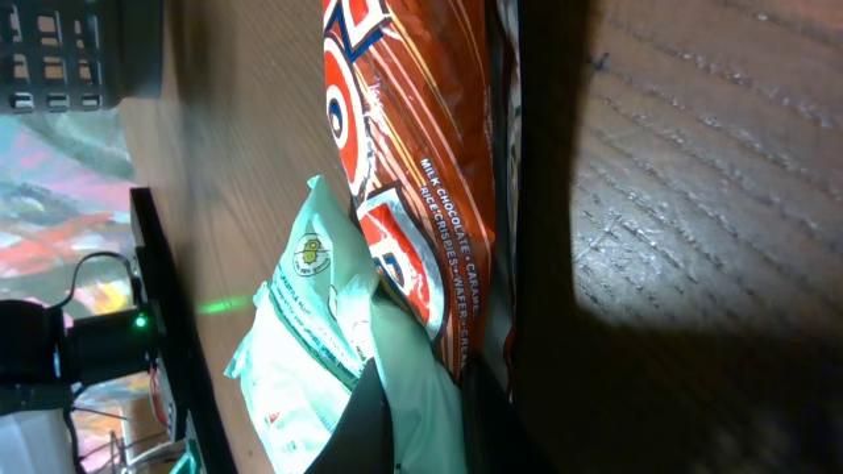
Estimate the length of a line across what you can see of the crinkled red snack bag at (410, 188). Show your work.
Actual size ≈ 3.0 cm
Opposite edges: (352, 191), (492, 184)
Size in pixels = √((492 − 352)² + (191 − 184)²) = 140 px
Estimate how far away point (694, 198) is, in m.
0.066
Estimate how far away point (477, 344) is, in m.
0.083
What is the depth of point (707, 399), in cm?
6.8
